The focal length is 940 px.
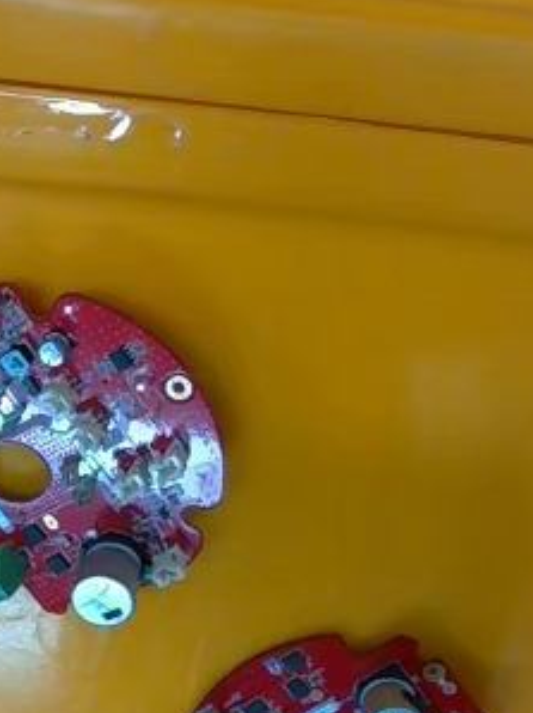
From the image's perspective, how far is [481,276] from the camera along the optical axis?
0.762 feet

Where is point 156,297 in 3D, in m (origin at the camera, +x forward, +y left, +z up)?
(0.225, 0.027, 0.014)

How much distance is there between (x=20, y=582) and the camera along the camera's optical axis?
23.6cm

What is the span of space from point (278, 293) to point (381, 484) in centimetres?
6.0

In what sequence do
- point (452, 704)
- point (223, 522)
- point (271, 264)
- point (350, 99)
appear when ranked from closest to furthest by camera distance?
1. point (350, 99)
2. point (271, 264)
3. point (223, 522)
4. point (452, 704)

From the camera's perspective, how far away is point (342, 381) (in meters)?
0.24

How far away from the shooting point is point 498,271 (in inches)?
9.15

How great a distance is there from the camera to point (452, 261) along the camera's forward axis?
0.23 metres

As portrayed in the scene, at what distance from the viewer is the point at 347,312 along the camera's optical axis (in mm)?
232

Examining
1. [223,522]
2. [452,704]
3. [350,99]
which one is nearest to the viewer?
[350,99]

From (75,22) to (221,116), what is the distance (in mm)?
27

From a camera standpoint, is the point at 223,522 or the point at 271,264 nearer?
the point at 271,264

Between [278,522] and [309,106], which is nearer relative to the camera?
[309,106]

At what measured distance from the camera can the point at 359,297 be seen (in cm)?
23.1

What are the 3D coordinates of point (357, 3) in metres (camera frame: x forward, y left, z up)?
(0.205, -0.019, 0.075)

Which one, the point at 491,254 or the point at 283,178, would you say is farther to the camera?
the point at 491,254

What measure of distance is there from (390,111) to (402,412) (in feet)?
0.35

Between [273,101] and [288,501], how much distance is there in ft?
0.41

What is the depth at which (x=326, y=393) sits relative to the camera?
0.785 ft

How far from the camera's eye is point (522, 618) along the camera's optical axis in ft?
0.89

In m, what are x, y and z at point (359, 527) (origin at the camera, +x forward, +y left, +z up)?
(0.255, -0.024, -0.046)

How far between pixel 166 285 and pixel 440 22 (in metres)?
0.08
